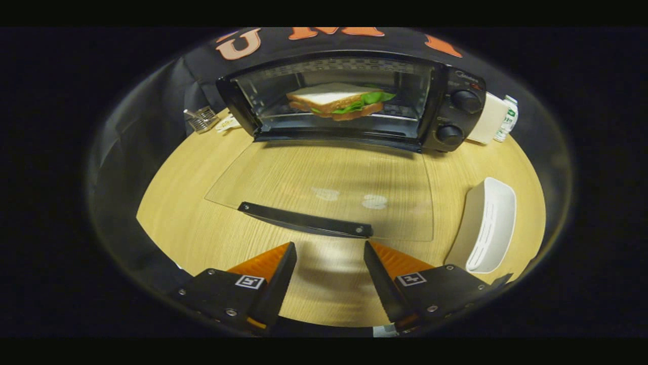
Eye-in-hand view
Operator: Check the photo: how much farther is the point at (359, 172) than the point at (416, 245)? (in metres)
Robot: The depth gap between the point at (416, 245) and the farther point at (359, 172) is 0.070 metres.
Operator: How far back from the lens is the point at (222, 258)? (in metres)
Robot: The point at (222, 258) sits 0.170 metres from the camera.
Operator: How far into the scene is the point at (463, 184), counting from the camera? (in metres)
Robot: The point at (463, 184) has a depth from the camera of 0.187 metres.
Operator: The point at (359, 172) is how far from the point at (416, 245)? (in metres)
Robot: Measured point to point, the point at (416, 245) and the point at (359, 172) are 0.131 metres apart.
